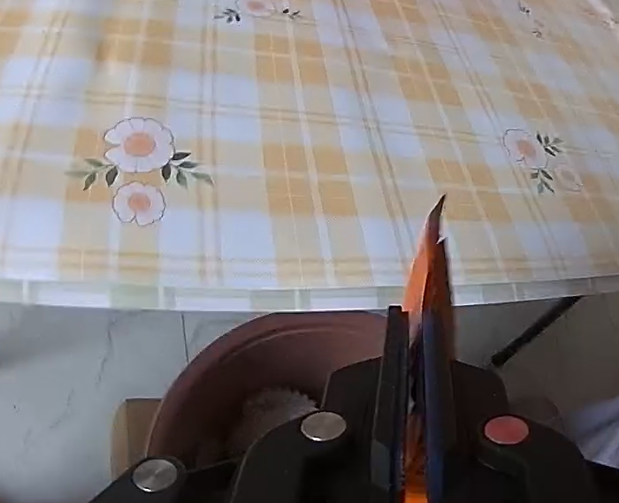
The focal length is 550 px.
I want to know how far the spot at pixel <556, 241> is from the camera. 13.0 inches
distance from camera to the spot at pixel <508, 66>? 17.2 inches
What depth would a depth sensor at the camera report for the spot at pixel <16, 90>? 10.8 inches
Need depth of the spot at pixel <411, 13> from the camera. 17.2 inches
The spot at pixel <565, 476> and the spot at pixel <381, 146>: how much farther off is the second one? 10.6 inches
